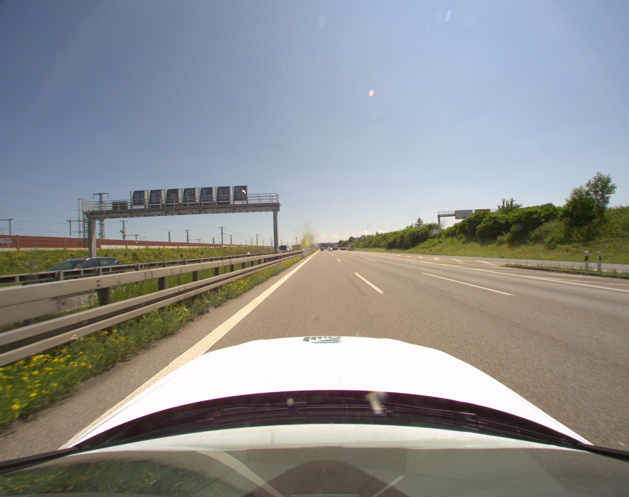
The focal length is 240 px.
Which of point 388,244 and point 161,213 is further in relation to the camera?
point 388,244

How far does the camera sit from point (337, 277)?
38.4 ft

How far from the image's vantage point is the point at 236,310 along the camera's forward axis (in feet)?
18.4

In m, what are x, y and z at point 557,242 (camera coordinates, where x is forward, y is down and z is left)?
(26.03, -0.56, -26.36)

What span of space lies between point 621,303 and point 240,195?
2669 centimetres

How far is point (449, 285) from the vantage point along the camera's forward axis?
345 inches

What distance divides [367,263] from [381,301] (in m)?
13.8

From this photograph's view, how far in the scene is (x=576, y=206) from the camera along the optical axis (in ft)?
89.1

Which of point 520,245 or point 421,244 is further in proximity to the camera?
point 421,244

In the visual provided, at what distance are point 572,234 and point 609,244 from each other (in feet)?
15.5

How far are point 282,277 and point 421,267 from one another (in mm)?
9997

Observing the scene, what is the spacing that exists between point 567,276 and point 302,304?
484 inches

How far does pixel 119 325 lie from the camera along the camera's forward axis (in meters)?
3.91

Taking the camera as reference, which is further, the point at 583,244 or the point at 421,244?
the point at 421,244

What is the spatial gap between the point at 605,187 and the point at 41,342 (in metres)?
39.7

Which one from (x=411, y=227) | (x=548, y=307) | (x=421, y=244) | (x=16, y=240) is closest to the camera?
(x=548, y=307)

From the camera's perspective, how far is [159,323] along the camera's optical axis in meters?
4.07

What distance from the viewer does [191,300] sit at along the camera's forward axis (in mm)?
5889

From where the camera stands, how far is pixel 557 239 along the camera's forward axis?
85.7 feet

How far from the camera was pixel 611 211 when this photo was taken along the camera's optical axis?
2550cm

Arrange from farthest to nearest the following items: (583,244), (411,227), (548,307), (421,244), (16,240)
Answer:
(411,227)
(421,244)
(16,240)
(583,244)
(548,307)

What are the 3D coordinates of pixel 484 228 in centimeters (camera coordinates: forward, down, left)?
(3844, -302, -2699)

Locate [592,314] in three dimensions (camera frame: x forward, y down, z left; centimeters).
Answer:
(493, 139, -573)
